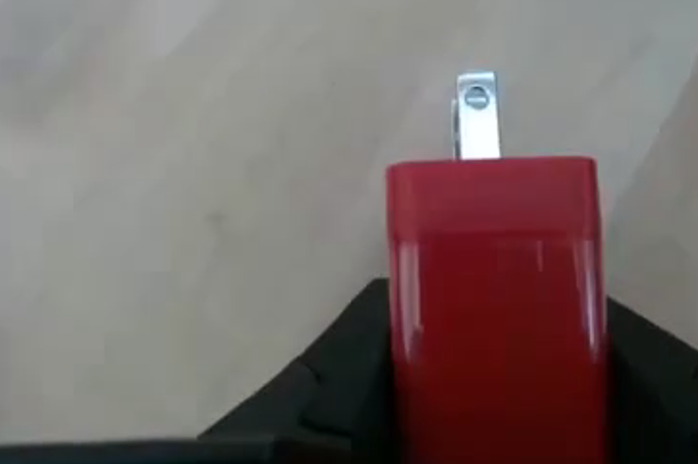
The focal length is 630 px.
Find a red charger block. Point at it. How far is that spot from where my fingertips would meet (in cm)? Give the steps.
Where the fingertips would meet: pixel (476, 302), depth ≈ 11.0 cm
Red charger block: pixel (494, 330), depth ≈ 7.5 cm
Ahead = object depth - fingertip depth = 7.5 - 11.0 = -3.5 cm
Right of the fingertips ≈ -0.1 cm
Down from the fingertips ≈ -0.3 cm
Straight-line distance = √(ahead² + right² + down²) = √((-3.5)² + (-0.1)² + (-0.3)²) = 3.5 cm
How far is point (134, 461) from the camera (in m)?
0.035
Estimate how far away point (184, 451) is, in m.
0.035
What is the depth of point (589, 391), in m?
0.075
